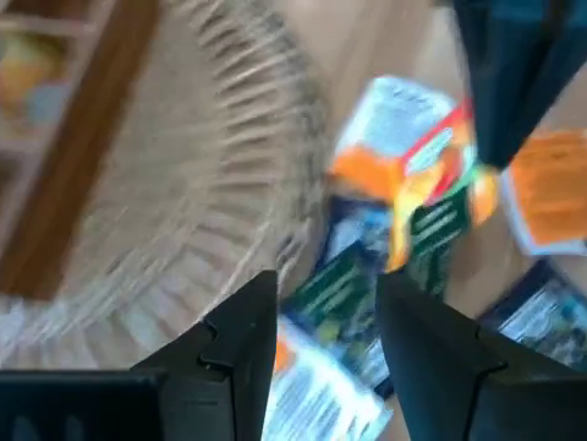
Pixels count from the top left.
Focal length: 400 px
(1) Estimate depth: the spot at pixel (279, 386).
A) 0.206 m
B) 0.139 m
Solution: A
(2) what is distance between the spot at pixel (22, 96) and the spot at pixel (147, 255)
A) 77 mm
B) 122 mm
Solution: B
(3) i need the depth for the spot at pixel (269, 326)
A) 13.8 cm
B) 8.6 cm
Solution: B
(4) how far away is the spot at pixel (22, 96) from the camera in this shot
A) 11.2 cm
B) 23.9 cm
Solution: B
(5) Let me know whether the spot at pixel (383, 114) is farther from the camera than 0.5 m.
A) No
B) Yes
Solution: A
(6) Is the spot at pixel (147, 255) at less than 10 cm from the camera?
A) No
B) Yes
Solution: A
